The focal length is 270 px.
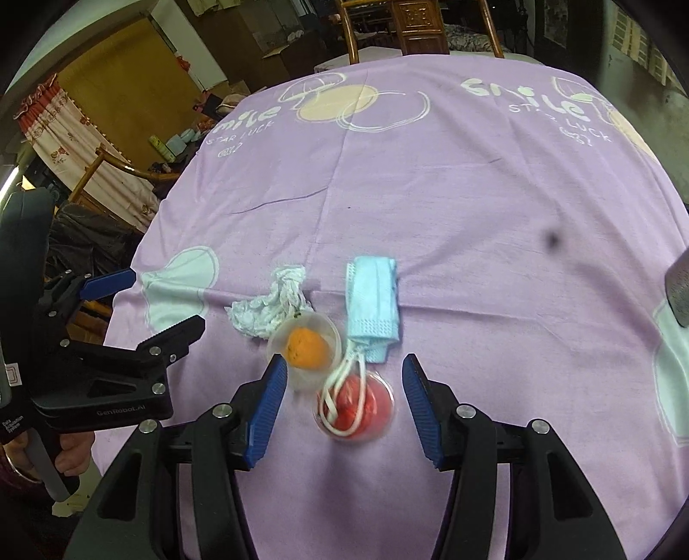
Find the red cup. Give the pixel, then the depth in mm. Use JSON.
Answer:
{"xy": [358, 407], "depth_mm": 151}

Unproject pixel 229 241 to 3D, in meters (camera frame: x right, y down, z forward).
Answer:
(-0.143, -0.065, 0.300)

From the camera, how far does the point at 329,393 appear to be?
0.160 m

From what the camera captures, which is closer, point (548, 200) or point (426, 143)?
point (548, 200)

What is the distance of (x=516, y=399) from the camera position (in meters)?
0.147

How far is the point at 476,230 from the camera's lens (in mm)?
208

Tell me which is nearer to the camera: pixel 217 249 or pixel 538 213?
pixel 538 213

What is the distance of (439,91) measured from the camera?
1.068 feet

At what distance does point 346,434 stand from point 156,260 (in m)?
0.383

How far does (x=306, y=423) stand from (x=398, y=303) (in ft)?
0.383

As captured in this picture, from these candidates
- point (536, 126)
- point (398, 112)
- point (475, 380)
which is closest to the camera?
point (475, 380)

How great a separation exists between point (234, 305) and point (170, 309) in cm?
14.0

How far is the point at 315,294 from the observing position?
224mm

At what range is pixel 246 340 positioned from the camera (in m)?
0.232

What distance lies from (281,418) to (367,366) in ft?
0.270

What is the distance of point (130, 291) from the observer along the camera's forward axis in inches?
12.52

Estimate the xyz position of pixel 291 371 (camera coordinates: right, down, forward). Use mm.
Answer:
(-39, 55, 180)

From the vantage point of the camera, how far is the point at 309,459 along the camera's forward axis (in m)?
0.173
